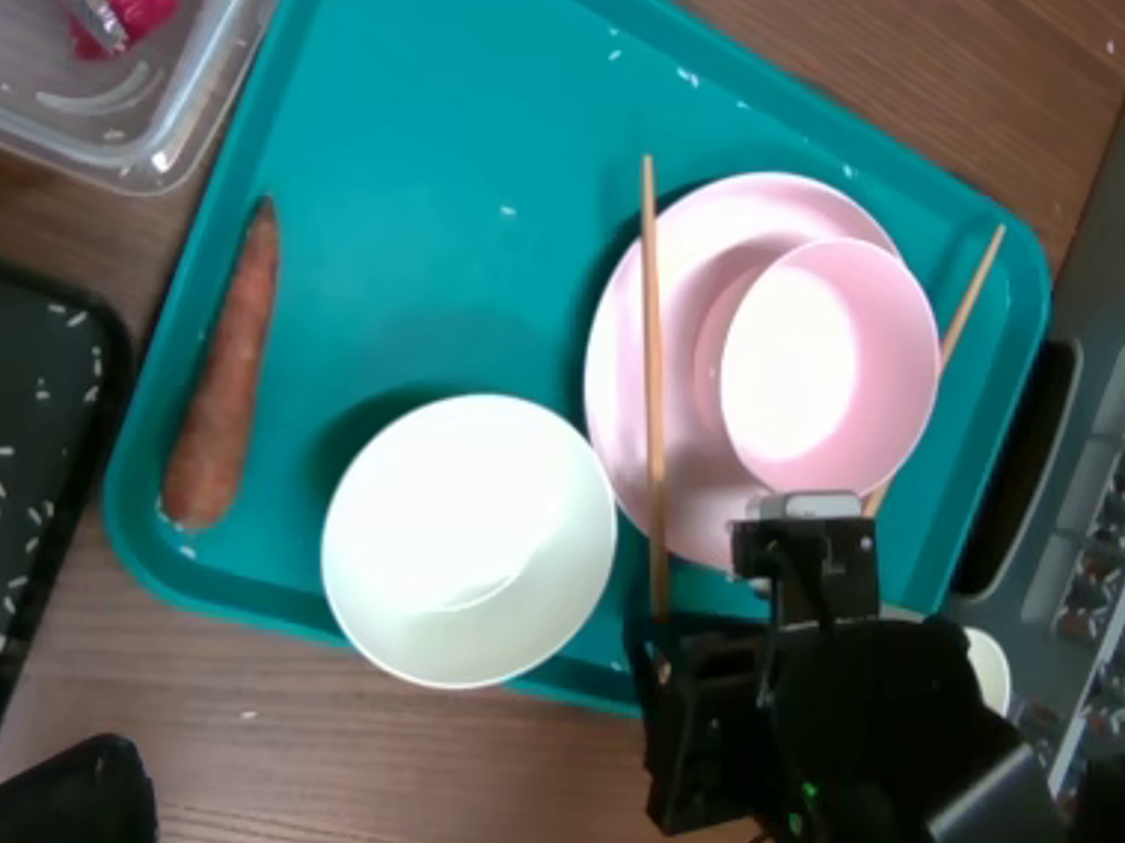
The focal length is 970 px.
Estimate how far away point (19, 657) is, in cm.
36.0
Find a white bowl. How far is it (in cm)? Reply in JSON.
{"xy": [470, 535], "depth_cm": 40.7}
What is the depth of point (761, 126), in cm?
45.2
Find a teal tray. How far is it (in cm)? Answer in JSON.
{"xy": [476, 75], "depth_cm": 39.5}
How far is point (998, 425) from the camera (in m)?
0.53
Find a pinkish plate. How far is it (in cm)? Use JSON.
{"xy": [752, 218], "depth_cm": 44.4}
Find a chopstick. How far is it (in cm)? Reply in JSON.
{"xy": [978, 283], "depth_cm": 50.7}
